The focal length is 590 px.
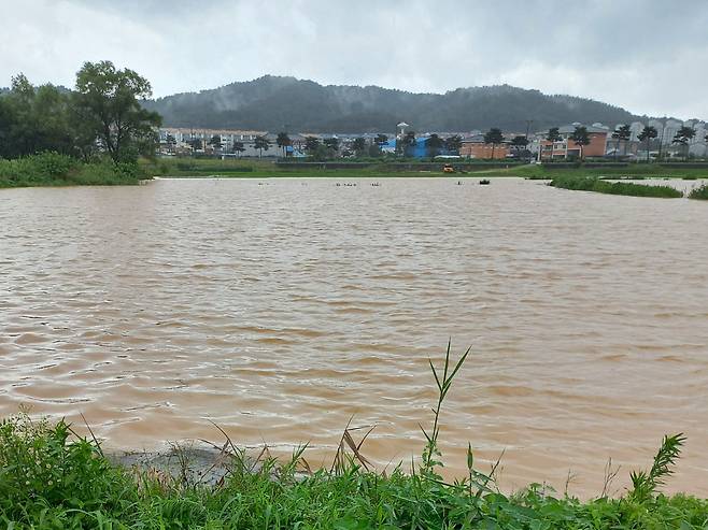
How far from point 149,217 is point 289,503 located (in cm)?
1870

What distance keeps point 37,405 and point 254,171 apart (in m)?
72.5

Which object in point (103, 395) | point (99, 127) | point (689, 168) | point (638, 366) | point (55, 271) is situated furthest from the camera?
point (689, 168)

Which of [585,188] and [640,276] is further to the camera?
[585,188]

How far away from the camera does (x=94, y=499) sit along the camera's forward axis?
7.80ft

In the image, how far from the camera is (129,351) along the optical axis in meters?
5.66

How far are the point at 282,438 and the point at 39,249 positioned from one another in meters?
10.3

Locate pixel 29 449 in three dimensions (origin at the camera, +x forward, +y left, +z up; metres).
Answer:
(2.60, 1.44, -0.82)

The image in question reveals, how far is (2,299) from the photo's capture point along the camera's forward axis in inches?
301

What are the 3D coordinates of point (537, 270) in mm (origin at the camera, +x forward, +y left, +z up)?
(10211, -3197, -94)

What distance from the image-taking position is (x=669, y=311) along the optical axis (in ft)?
24.5

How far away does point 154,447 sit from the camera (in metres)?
3.62

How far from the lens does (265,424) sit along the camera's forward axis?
406cm

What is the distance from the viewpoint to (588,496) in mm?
3092

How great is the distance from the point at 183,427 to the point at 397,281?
560 cm

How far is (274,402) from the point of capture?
4.45 m

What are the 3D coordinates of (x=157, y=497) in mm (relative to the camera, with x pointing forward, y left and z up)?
(2393, 802, -949)

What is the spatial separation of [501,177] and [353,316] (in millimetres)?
69522

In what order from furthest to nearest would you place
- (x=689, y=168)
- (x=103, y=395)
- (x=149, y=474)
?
(x=689, y=168) → (x=103, y=395) → (x=149, y=474)

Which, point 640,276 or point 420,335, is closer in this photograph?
point 420,335

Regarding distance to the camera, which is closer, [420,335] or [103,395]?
[103,395]

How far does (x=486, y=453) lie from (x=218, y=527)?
2061 mm

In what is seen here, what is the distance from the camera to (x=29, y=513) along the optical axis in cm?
228
